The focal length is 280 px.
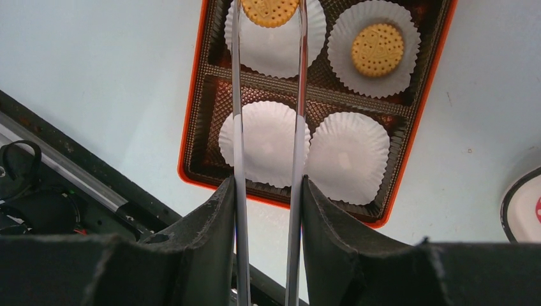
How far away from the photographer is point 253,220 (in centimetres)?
32.1

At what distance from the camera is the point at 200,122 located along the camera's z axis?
0.27m

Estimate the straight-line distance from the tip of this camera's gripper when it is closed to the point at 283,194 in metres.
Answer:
0.12

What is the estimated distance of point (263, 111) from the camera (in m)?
0.28

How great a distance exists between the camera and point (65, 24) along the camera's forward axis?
0.999ft

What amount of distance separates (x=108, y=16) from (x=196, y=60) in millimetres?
144

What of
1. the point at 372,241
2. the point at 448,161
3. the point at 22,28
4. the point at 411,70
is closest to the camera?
the point at 372,241

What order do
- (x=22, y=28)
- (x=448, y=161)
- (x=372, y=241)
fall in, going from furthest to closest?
(x=22, y=28), (x=448, y=161), (x=372, y=241)

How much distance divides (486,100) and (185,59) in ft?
1.02

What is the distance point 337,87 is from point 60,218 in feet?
1.10

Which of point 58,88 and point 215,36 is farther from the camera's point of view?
point 58,88

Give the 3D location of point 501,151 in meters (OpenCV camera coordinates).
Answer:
(0.231, -0.002, 0.275)

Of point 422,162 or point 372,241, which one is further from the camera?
point 422,162

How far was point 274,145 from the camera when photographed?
0.967 ft

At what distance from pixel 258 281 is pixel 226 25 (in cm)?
28.9

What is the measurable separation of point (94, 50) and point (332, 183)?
0.30m

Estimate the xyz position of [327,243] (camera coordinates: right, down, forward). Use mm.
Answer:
(15, 25, 77)

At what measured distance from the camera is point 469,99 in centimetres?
27.0

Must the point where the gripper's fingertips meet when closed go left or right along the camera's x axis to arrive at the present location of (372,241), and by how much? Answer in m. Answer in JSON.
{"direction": "right", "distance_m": 0.027}

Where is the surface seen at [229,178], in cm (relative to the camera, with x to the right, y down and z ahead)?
(-2.2, 1.3, 14.1)

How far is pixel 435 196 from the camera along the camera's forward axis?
290 mm

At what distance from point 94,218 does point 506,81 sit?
1.558 ft

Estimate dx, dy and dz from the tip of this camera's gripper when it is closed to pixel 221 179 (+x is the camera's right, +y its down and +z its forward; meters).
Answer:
(-0.048, 0.009, 0.119)

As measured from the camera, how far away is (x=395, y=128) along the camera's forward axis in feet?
0.84

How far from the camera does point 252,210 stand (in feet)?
1.04

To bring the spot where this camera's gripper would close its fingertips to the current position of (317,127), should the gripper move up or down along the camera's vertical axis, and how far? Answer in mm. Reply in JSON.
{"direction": "up", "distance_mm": 43}

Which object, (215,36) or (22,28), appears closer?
(215,36)
